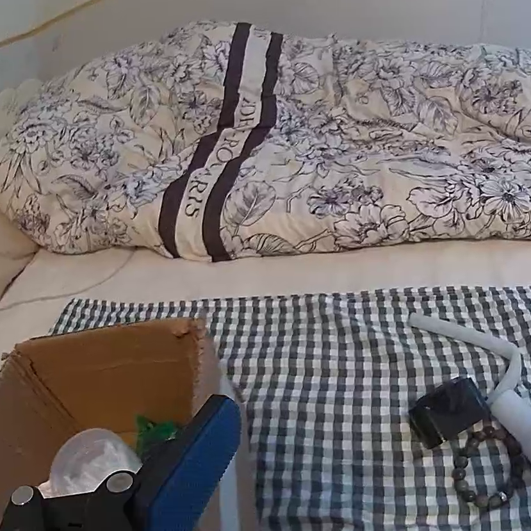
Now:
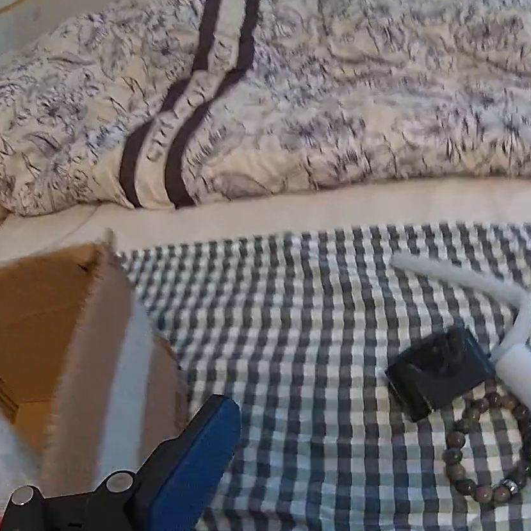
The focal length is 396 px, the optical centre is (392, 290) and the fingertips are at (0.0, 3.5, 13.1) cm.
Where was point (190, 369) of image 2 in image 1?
[248, 408]
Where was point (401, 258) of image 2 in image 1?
[417, 318]
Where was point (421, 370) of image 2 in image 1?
[434, 410]
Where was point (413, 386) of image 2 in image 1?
[428, 421]
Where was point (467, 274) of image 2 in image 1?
[469, 332]
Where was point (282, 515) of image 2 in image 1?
[334, 519]
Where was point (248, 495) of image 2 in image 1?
[307, 505]
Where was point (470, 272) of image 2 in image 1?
[472, 330]
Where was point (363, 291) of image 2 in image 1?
[387, 346]
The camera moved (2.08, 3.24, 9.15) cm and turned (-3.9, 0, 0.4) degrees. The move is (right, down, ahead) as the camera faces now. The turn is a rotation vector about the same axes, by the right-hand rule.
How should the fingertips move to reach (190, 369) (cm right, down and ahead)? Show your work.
Match in image 1: (248, 408)
Lens distortion: too large to triangulate
Estimated depth ≈ 30.1 cm
Right of the camera ≈ -17.2 cm
Down from the camera ≈ 6.7 cm
Offset = (right, down, depth) - fingertips = (-17.2, 6.7, 30.1) - (0.0, 3.5, 13.1) = (-17.2, 3.2, 17.0) cm
Would the fingertips close on that exact spot? no
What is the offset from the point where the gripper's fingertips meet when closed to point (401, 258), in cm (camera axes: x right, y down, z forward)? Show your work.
Match in image 1: (417, 318)
Lens distortion: small
With the camera's turn undone = (417, 318) rotated by (3.9, 0, -0.4) degrees = (417, 291)
Shift in y = 291 - 258 = 33 px
Pixels from centre = 291 - 290 = 1 px
Depth = (focal length × move down - pixels from centre × move ahead) / shift = (396 × 3.24 - 1 × 9.15) / 33 = (1283.04 - 9.15) / 33 = 1273.89 / 33 = 38.6 cm
Right of the camera = (x - centre x) × depth / focal length = (401 - 392) × 38.6 / 396 = 0.9 cm
Down from the camera = (y - centre y) × depth / focal length = (258 - 290) × 38.6 / 396 = -3.1 cm
Offset = (right, down, depth) - fingertips = (0.9, -3.1, 38.6) - (0.0, 3.5, 13.1) = (0.9, -6.6, 25.5) cm
Would the fingertips close on that exact spot? no
